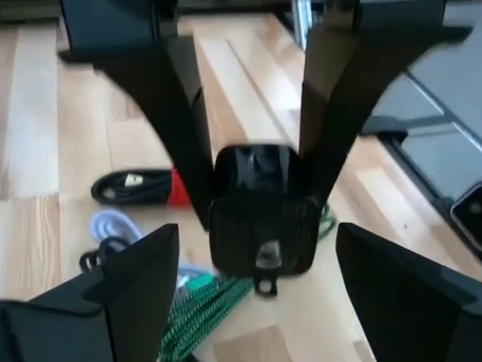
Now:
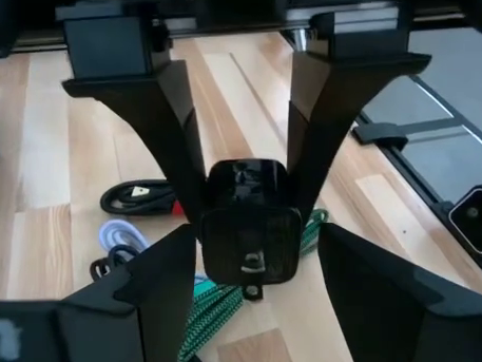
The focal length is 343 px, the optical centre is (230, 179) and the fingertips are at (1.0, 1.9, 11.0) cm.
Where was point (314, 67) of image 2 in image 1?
[335, 41]
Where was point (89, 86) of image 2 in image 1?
[88, 55]
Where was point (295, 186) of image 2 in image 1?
[308, 174]
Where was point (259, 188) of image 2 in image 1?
[272, 172]
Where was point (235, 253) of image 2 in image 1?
[247, 245]
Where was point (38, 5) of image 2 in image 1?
out of view
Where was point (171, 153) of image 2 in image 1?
[177, 133]
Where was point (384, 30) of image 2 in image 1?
out of view
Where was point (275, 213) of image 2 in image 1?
[291, 202]
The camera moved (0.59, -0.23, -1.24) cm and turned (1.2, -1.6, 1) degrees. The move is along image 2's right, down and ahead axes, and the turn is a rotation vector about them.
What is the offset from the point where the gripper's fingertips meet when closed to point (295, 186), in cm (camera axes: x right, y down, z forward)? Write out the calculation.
In image 1: (308, 174)
Lens distortion: small
Corrected for the turn = (308, 174) rotated by (-1.2, 1.6, -1) degrees = (318, 180)
Parallax in x = 318 - 295 = 23 px
Pixels from centre = 318 - 230 = 88 px
Depth = (focal length × move right - pixels from centre × move ahead) / parallax = (343 × 0.59 - 88 × (-1.24)) / 23 = (202.37 - (-109.12)) / 23 = 311.49 / 23 = 13.5 cm
Right of the camera = (x - centre x) × depth / focal length = (295 - 230) × 13.5 / 343 = 2.6 cm
Down from the camera = (y - centre y) × depth / focal length = (186 - 179) × 13.5 / 343 = 0.3 cm
Offset = (right, down, depth) - fingertips = (2.6, 0.3, 13.5) - (1.0, 1.9, 11.0) = (1.6, -1.6, 2.5) cm
Would closing now pinch that exact spot? no
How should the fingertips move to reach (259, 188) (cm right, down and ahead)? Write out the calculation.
In image 1: (272, 172)
Lens distortion: small
Corrected for the turn = (272, 172) rotated by (-1.2, 1.6, -1) degrees = (282, 178)
Parallax in x = 282 - 259 = 23 px
Pixels from centre = 282 - 230 = 52 px
Depth = (focal length × move right - pixels from centre × move ahead) / parallax = (343 × 0.59 - 52 × (-1.24)) / 23 = (202.37 - (-64.48)) / 23 = 266.85 / 23 = 11.6 cm
Right of the camera = (x - centre x) × depth / focal length = (259 - 230) × 11.6 / 343 = 1.0 cm
Down from the camera = (y - centre y) × depth / focal length = (188 - 179) × 11.6 / 343 = 0.3 cm
Offset = (right, down, depth) - fingertips = (1.0, 0.3, 11.6) - (1.0, 1.9, 11.0) = (0.0, -1.6, 0.6) cm
Would closing now pinch that exact spot? maybe
